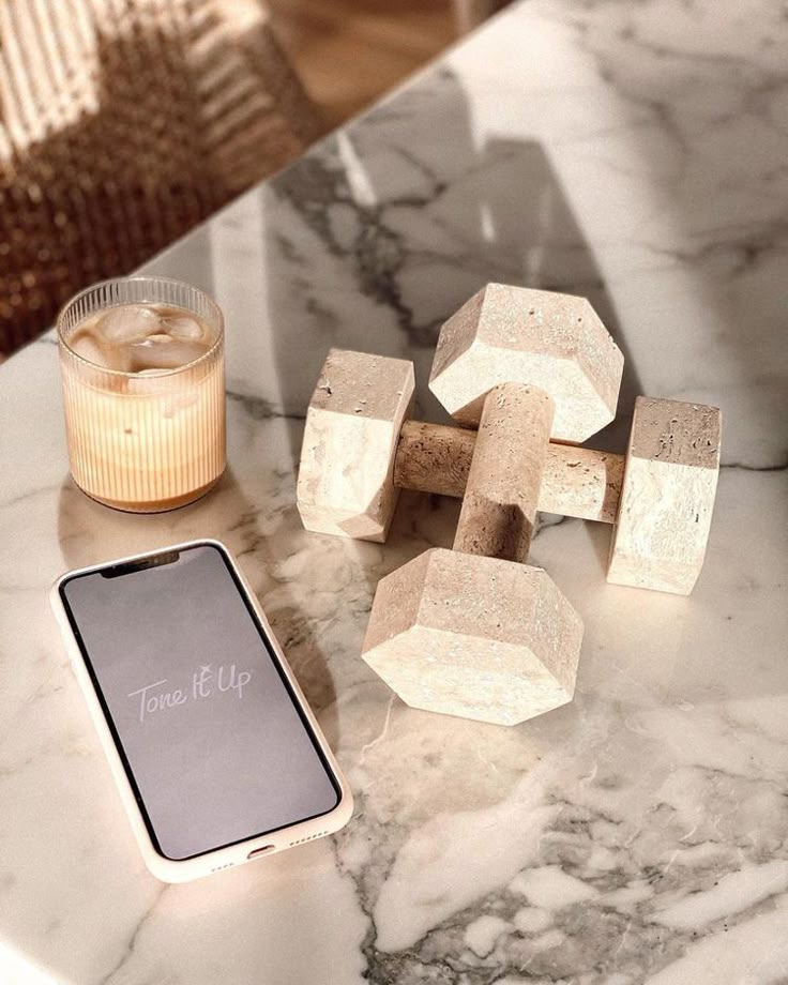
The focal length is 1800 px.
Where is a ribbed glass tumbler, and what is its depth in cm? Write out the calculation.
Location: (141, 402)
Edges: (135, 277), (152, 511)
Size in pixels = √((152 - 135)² + (511 - 277)²) = 235 px
Real size ≈ 10.1 cm
Distance from the camera = focal length · real size / size in pixels = 1800 · 10.1 / 235 = 77.4 cm
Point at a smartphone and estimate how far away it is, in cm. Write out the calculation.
Location: (196, 710)
Edges: (122, 559), (270, 851)
Size in pixels = √((270 - 122)² + (851 - 559)²) = 327 px
Real size ≈ 12.9 cm
Distance from the camera = focal length · real size / size in pixels = 1800 · 12.9 / 327 = 71.0 cm
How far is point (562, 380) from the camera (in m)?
0.767
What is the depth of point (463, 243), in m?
0.982
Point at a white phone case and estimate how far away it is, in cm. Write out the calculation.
Location: (126, 788)
Edges: (91, 566), (264, 852)
Size in pixels = √((264 - 91)² + (852 - 566)²) = 334 px
Real size ≈ 12.6 cm
Distance from the camera = focal length · real size / size in pixels = 1800 · 12.6 / 334 = 67.9 cm
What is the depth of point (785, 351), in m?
0.919
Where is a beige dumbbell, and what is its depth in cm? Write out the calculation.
Location: (475, 584)
Edges: (450, 712), (491, 285)
Size in pixels = √((491 - 450)² + (712 - 285)²) = 429 px
Real size ≈ 17.9 cm
Distance from the camera = focal length · real size / size in pixels = 1800 · 17.9 / 429 = 75.1 cm
